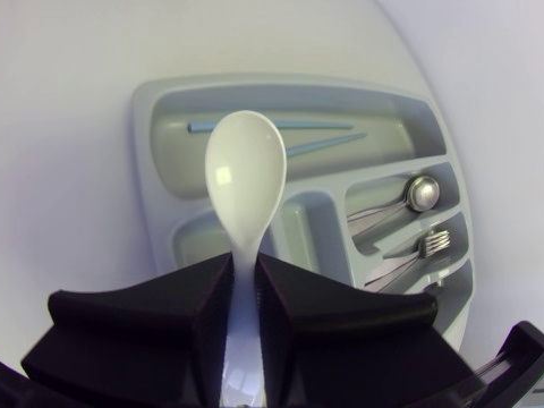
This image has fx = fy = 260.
From this vantage point, how far off is the glossy white spoon at column 247, row 170 in m? Answer: 0.102 m
How far is the moulded grey drawer tray at column 153, row 126 located from the glossy white spoon at column 247, row 170 in m? Answer: 0.087 m
Of point column 396, row 227 and point column 198, row 32, which lies nearer to the camera? Answer: point column 198, row 32
Depth order question: does the moulded grey drawer tray at column 153, row 126 come after point column 355, row 188 going away from the camera? True or false? Answer: false
How far back from the lens is point column 206, row 26 in m? Answer: 0.207 m
Tell which is farther away: point column 337, row 25 or point column 367, row 209. Answer: point column 337, row 25
